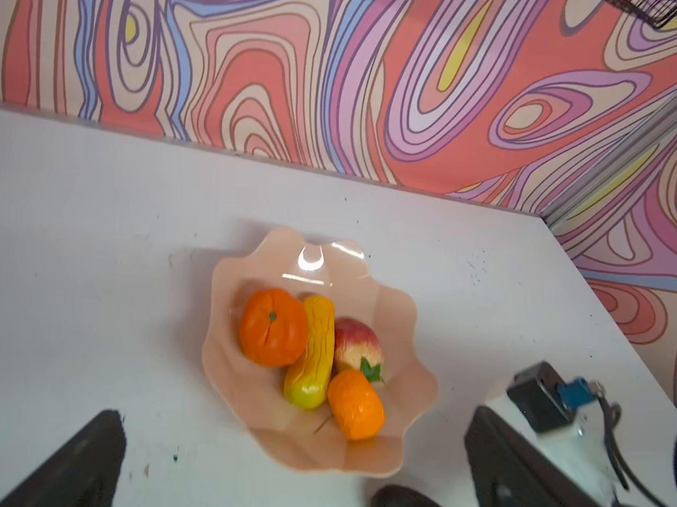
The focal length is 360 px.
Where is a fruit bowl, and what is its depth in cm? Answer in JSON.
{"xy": [299, 438], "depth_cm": 33.2}
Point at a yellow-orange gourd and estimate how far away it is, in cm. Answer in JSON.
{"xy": [306, 382], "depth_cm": 35.4}
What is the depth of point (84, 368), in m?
0.334
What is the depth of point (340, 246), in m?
0.460
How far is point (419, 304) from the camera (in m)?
0.531
